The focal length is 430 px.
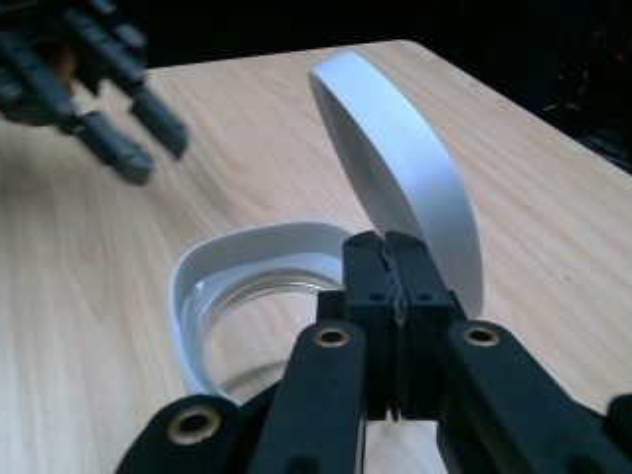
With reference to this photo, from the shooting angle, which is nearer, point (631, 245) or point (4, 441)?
point (4, 441)

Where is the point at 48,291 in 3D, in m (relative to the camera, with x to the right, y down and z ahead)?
(-0.159, 0.032, 0.265)

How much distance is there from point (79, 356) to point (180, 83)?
31.7 centimetres

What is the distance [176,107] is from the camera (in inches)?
16.80

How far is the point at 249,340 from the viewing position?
9.76 inches

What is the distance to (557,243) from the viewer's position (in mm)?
322

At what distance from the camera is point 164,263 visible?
287mm

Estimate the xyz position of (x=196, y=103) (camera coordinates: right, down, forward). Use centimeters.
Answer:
(-11.8, -13.3, 43.4)

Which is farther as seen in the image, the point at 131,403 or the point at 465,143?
the point at 465,143

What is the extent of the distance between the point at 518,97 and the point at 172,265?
1.587 meters

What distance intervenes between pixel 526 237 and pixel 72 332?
315mm

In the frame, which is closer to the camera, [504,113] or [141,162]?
[141,162]

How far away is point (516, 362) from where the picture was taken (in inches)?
2.45

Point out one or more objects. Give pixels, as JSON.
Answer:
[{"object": "pale grey collar", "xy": [194, 287]}]

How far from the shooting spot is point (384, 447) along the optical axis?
21.2cm

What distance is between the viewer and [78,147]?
1.202 feet

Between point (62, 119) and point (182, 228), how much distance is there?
112mm

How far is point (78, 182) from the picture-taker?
33.7cm
